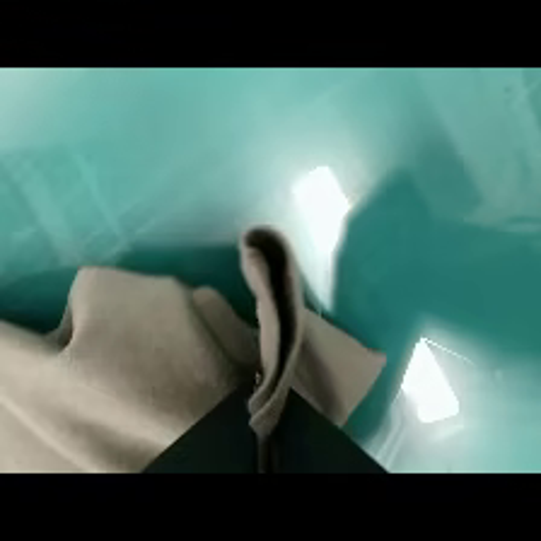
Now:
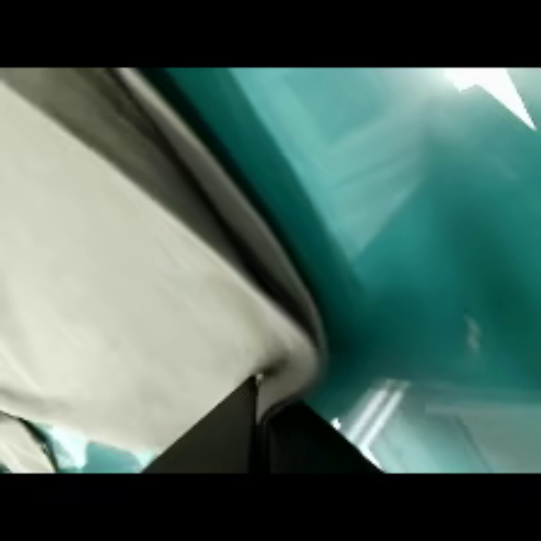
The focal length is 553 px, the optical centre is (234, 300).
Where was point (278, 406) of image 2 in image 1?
on the gripper
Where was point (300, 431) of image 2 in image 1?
on the gripper
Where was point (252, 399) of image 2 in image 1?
on the gripper
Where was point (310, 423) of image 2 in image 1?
on the gripper
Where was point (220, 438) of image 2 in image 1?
on the gripper
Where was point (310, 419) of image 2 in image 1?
on the gripper
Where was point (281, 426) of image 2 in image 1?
on the gripper
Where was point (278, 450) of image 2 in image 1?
on the gripper
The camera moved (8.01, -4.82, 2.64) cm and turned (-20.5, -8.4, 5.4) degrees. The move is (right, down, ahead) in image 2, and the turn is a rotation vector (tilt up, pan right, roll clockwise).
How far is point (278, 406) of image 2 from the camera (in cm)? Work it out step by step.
In image 1: it moves with the camera, so can't triangulate
Depth by eye ~ 14.0 cm
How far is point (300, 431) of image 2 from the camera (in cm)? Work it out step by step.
In image 1: it moves with the camera, so can't triangulate
Depth by eye ~ 12.5 cm
